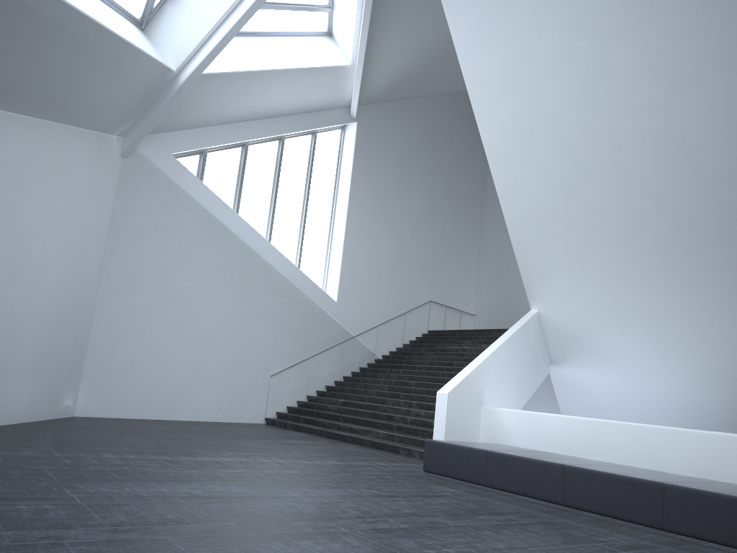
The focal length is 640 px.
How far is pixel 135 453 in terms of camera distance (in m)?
8.49

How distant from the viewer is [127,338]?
1396 cm

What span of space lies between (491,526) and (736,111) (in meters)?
7.02

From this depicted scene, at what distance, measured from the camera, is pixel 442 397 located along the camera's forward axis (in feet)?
38.5

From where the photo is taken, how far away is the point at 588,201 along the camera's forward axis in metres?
12.7

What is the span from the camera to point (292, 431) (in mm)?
15294

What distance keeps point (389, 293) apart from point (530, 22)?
12.0m

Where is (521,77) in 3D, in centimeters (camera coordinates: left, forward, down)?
(-282, 1178, -367)

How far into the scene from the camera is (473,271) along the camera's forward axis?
2624cm

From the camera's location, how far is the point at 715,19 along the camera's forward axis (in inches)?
336

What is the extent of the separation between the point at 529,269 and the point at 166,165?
29.8ft

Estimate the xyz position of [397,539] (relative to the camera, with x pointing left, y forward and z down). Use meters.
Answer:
(-0.23, 5.08, 2.09)

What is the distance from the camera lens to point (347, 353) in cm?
1978

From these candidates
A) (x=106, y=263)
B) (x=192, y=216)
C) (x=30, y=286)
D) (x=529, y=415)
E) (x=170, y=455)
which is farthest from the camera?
(x=192, y=216)

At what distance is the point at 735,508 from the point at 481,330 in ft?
51.3

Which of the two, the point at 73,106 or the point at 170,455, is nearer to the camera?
the point at 170,455

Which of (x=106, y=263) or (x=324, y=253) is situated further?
(x=324, y=253)

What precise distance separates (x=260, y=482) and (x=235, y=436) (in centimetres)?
548

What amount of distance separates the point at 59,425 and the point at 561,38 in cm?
1067

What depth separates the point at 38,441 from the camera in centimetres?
859

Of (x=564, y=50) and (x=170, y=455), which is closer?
(x=170, y=455)

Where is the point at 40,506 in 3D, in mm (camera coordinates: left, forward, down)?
(2514, 4894, 1763)

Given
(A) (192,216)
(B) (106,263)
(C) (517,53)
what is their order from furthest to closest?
(A) (192,216)
(B) (106,263)
(C) (517,53)
